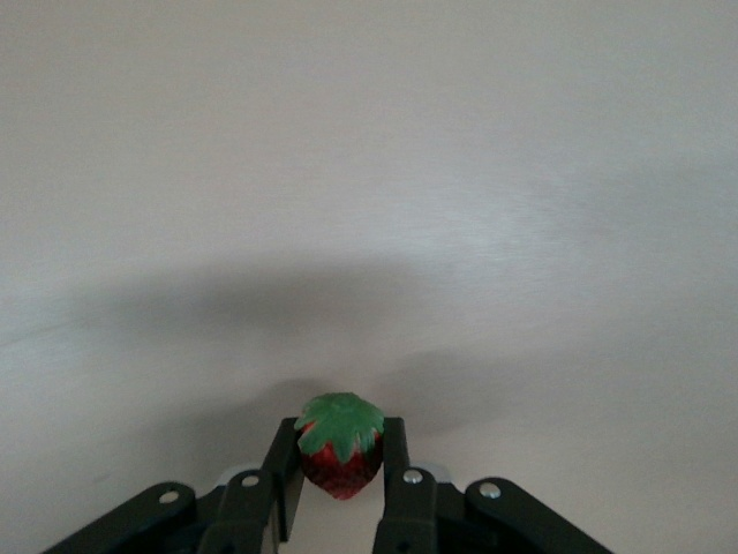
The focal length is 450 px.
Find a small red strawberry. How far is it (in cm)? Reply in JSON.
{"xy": [341, 427], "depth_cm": 13.9}
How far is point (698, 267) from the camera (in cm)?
20.1
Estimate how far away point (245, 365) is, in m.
0.199
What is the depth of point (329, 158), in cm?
19.8
